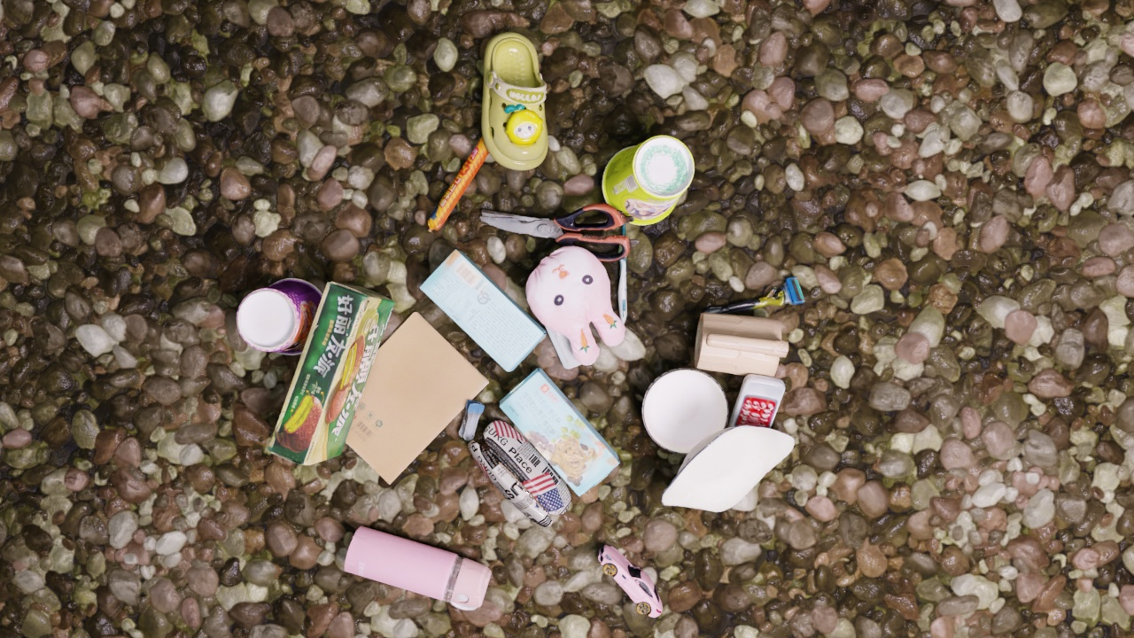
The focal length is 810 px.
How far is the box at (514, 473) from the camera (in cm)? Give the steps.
Edges: (485, 427), (565, 512)
True span: about 16.3 cm
Apparent span = sqrt((565 - 485)^2 + (512 - 427)^2) = 117 px
Distance from the camera = focal length * true span / apparent span = 810 * 16.3 / 117 = 112.8 cm
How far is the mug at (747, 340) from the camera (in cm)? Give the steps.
Edges: (695, 340), (788, 350)
True span: about 12.5 cm
Apparent span = sqrt((788 - 695)^2 + (350 - 340)^2) = 94 px
Distance from the camera = focal length * true span / apparent span = 810 * 12.5 / 94 = 107.7 cm
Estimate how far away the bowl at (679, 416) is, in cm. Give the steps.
Edges: (641, 411), (728, 411)
True span: about 12.0 cm
Apparent span = 728 - 641 = 87 px
Distance from the camera = focal length * true span / apparent span = 810 * 12.0 / 87 = 111.7 cm
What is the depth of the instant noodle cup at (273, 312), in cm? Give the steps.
Edges: (236, 316), (314, 316)
True span: about 10.7 cm
Apparent span = 314 - 236 = 78 px
Distance from the camera = focal length * true span / apparent span = 810 * 10.7 / 78 = 111.1 cm
